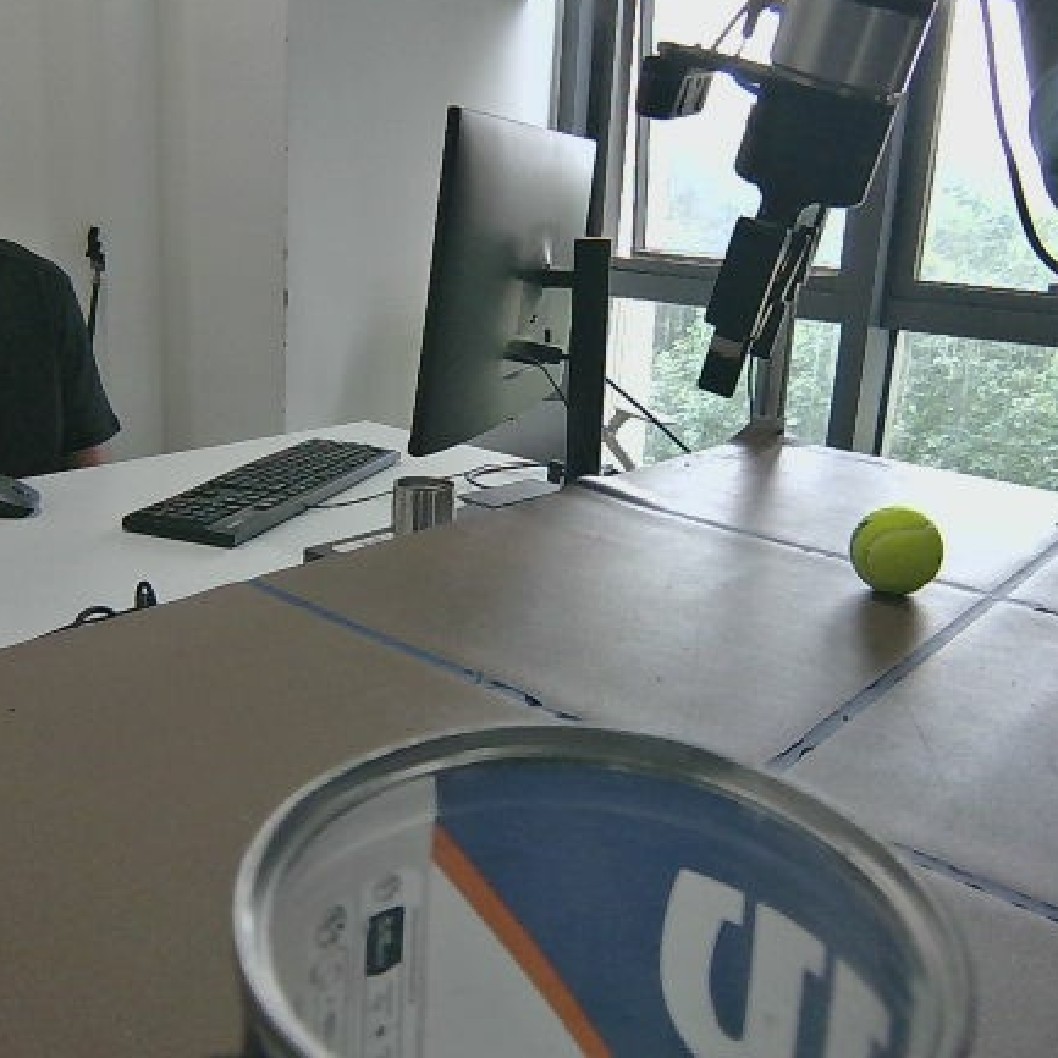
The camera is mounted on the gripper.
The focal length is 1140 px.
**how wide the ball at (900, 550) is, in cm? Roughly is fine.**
6 centimeters.

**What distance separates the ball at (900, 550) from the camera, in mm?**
833 millimeters.

